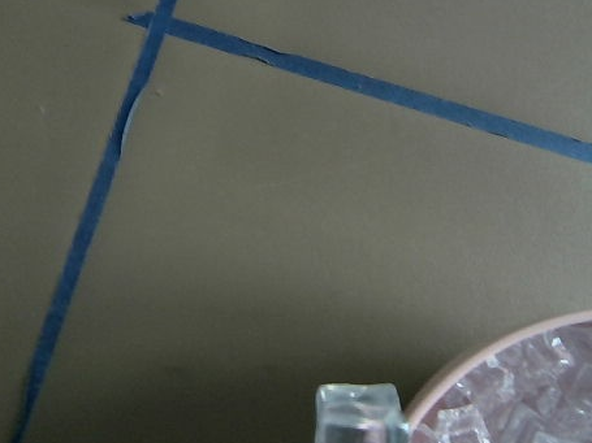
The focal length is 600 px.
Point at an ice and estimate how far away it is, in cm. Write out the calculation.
Location: (362, 428)
Opposite edges: (316, 428), (406, 428)
Apparent size = 406 - 316 = 90 px
True size ≈ 2.1 cm
Depth = focal length × true size / apparent size = 600 × 2.1 / 90 = 14.0 cm
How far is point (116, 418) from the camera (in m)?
0.311
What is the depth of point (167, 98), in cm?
32.7
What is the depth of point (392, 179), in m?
0.315
